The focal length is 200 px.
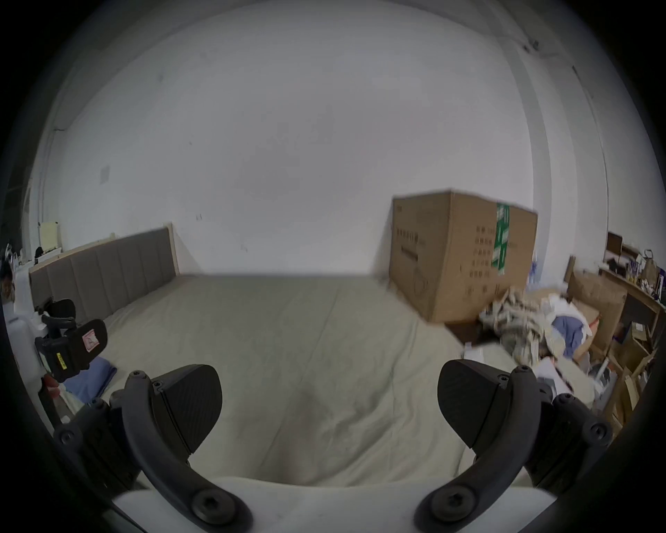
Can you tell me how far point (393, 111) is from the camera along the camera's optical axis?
911 mm

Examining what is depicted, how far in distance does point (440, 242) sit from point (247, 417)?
2.479 feet

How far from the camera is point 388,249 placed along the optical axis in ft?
3.90

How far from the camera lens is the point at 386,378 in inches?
16.97

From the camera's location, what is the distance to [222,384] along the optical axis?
378mm

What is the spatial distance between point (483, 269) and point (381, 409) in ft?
1.97

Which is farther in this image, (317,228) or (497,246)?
(317,228)

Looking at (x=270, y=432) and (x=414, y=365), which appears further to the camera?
(x=414, y=365)

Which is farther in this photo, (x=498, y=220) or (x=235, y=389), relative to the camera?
(x=498, y=220)

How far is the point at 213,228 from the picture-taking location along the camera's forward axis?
1.14 m

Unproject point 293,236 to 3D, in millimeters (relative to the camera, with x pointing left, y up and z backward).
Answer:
(239, 186, -1165)

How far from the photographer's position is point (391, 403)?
358mm

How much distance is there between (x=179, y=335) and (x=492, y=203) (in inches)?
46.66

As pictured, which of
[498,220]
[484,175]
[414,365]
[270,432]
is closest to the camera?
[270,432]

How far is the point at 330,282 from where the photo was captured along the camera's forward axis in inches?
41.22

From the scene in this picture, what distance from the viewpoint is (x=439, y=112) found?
0.89 m

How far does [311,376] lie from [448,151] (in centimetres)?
138.2

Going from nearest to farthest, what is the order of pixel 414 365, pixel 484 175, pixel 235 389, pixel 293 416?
pixel 293 416
pixel 235 389
pixel 414 365
pixel 484 175

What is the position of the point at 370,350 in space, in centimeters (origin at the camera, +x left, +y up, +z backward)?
(-10.8, -24.5, -53.5)

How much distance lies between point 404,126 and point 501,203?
764mm

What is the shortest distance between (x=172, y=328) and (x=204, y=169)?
1018mm

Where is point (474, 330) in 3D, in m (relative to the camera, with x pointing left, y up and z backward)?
(-0.531, -0.240, -0.594)

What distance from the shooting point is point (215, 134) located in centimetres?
94.4
